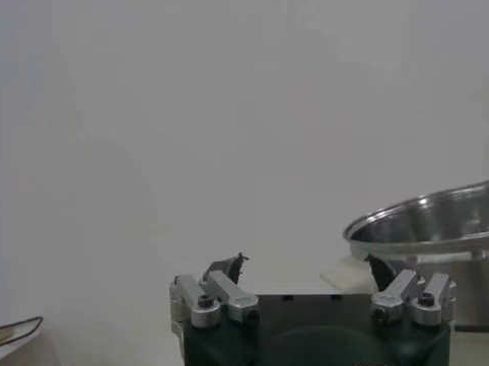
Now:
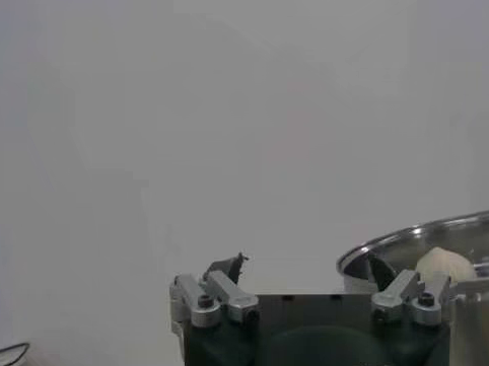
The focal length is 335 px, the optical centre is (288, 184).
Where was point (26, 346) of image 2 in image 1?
[40, 319]
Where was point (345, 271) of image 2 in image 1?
[352, 237]
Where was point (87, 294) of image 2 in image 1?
[98, 269]
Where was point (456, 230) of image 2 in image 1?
[462, 199]
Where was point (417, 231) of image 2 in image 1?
[423, 201]
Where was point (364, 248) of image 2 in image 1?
[371, 218]
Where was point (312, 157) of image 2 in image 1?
[317, 131]
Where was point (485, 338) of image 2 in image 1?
out of view
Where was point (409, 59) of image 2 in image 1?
[414, 29]
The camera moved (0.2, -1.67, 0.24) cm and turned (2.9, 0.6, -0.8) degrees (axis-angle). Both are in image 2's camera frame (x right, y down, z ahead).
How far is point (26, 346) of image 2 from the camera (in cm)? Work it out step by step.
Same point in image 1: (40, 319)
Lens distortion: small
Corrected for the turn = (40, 319) rotated by (-2.9, -0.6, 0.8) degrees = (27, 337)
Parallax in y = 337 - 346 = -9 px, too small to triangulate
Depth by eye ≈ 61.7 cm
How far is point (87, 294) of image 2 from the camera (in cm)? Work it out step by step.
Same point in image 1: (98, 269)
Lens distortion: small
Corrected for the turn = (98, 269) rotated by (-2.9, -0.6, 0.8) degrees = (89, 285)
Parallax in y = 285 - 294 = -9 px, too small to triangulate
Depth by eye ≈ 63.2 cm
